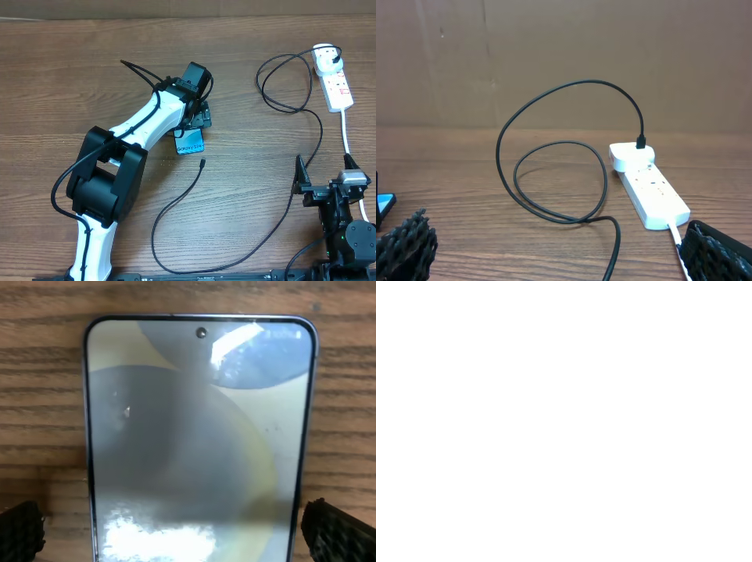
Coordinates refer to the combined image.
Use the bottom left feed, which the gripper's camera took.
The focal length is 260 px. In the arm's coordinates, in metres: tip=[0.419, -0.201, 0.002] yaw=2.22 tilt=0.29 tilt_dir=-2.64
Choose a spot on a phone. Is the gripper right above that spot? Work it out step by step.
Phone: at (200, 440)
Where the gripper would land: (165, 515)
Error right in the image ~ 0.011 m
Error up in the image ~ 0.029 m
Image right, in the arm's axes = (cos(yaw), sin(yaw)) = (cos(2.22), sin(2.22)) = (-0.605, 0.797)
Image up, in the arm's axes = (-sin(yaw), cos(yaw)) = (-0.797, -0.605)
Move = error right * image right + error up * image up = 0.011 * (-0.605, 0.797) + 0.029 * (-0.797, -0.605) = (-0.030, -0.009) m
New position = tip + move = (0.419, -0.201) + (-0.030, -0.009) = (0.389, -0.210) m
Length of the move = sqrt((-0.030)**2 + (-0.009)**2) = 0.031 m
Lined up (within 0.02 m)? 0.031 >= 0.02, so no
